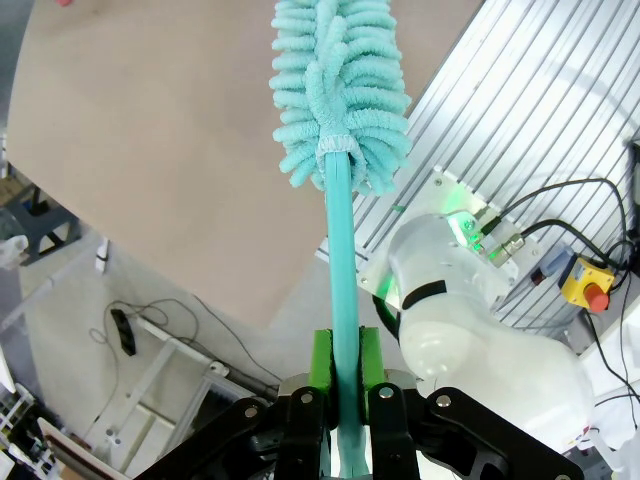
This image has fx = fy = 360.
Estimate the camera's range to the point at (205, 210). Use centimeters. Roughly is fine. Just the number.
46
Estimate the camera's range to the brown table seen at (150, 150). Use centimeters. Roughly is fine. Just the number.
43
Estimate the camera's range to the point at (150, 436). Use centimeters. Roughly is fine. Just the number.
233
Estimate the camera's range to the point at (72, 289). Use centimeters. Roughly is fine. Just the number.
189
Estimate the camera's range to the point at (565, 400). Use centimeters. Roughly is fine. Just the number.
21
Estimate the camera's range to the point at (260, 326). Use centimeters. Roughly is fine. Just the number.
53
